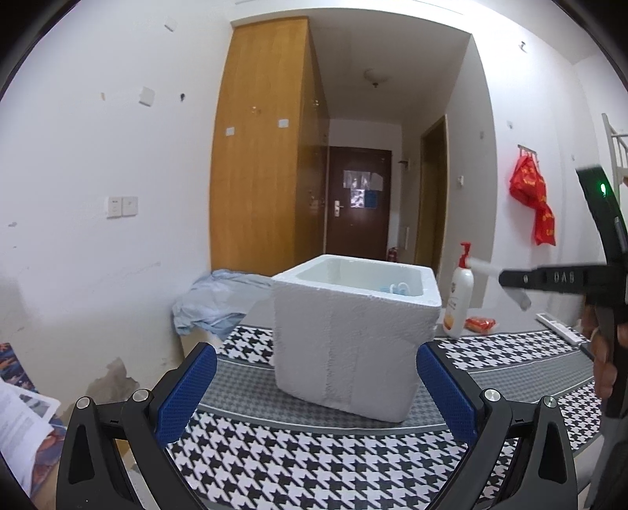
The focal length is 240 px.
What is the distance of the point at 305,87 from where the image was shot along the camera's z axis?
129.9cm

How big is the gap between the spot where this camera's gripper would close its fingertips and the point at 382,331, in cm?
11.4

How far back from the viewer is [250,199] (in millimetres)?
1430

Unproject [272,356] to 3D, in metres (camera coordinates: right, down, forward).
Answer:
(-0.074, 0.141, 0.387)

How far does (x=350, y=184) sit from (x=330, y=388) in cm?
385.0

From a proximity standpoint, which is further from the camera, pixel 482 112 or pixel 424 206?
pixel 424 206

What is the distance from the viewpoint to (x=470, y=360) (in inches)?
14.07

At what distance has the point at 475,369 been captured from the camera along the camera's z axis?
0.330 metres

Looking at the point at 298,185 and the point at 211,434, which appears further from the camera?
the point at 298,185

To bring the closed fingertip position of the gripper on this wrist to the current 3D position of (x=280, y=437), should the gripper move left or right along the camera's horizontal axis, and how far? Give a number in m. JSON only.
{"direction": "left", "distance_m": 0.040}

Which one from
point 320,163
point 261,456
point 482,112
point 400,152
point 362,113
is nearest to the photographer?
point 261,456

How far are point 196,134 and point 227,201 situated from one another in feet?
1.632

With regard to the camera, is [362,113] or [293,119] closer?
[293,119]

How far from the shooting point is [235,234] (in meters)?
1.497

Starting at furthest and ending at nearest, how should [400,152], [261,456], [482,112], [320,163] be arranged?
[400,152] > [320,163] > [482,112] > [261,456]

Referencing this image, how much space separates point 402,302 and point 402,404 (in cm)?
12.9

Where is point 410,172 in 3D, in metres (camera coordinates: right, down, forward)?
(1.348, -1.420, 3.038)

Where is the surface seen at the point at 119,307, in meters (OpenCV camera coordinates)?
(-0.824, 0.145, 0.761)

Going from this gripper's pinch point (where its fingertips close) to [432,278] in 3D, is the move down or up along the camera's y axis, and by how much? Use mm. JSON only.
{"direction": "up", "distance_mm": 27}

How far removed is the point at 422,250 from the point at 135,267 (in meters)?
2.867

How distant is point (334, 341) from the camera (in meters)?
0.244

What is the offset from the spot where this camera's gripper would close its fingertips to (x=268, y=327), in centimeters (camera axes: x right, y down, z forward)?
(-9.8, 7.9, 35.7)

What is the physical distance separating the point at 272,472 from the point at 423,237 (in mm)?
2965

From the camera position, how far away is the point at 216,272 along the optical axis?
152.2 centimetres

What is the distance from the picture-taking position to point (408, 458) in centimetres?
18.9

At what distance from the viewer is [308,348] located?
0.259 m

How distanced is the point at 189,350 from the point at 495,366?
1.337 m
